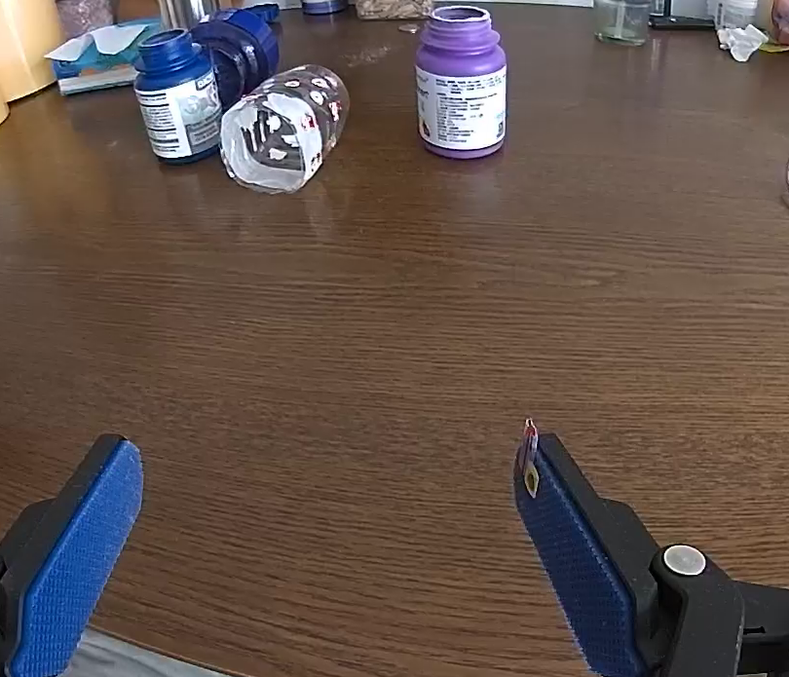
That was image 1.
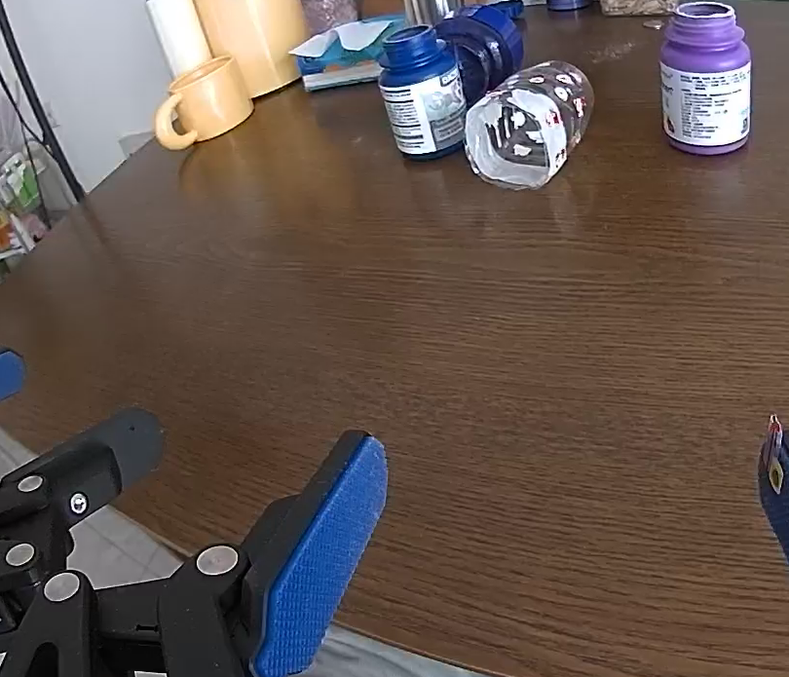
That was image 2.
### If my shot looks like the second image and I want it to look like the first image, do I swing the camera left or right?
right

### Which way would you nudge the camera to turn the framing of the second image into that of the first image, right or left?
right

